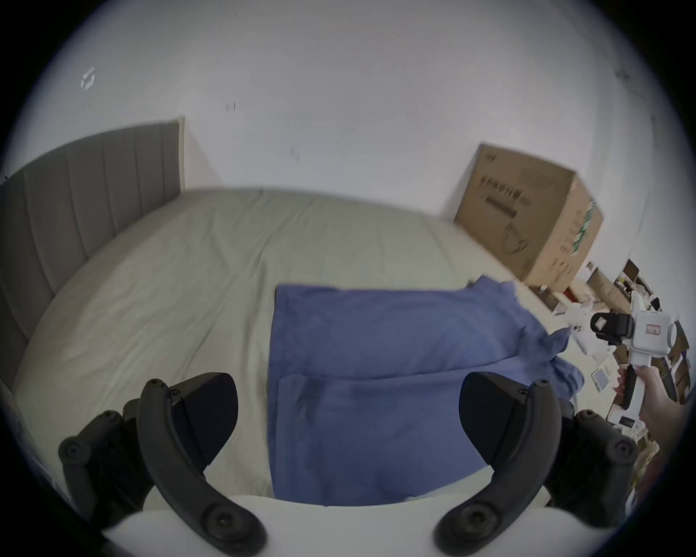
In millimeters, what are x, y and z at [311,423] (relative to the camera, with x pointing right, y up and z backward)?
(-39, -152, -182)

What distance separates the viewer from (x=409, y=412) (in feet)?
0.683

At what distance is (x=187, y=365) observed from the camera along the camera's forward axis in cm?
19.4

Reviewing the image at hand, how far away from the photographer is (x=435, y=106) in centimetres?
70.1

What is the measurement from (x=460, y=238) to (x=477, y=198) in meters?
0.314

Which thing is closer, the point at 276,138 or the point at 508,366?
the point at 508,366

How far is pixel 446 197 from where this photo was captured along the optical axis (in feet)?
3.305

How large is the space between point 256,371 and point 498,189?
43.71 inches

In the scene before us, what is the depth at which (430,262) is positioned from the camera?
0.547 meters

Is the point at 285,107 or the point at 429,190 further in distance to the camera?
the point at 429,190

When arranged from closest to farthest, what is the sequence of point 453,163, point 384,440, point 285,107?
point 384,440 < point 285,107 < point 453,163

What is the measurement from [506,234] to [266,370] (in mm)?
978

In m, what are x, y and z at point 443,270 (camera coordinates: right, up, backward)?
(0.258, 0.024, -0.523)

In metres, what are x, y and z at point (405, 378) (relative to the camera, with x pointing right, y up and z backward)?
(0.076, -0.132, -0.247)

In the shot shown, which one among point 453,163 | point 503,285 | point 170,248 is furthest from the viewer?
point 453,163

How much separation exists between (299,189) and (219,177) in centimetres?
41.2

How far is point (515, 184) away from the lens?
0.640 metres

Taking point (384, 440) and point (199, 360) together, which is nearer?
point (384, 440)

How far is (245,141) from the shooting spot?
72.4 cm

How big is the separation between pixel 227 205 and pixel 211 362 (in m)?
0.611

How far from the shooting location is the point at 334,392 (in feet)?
0.710

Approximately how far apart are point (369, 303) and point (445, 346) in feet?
0.492

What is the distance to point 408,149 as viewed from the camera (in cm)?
84.0
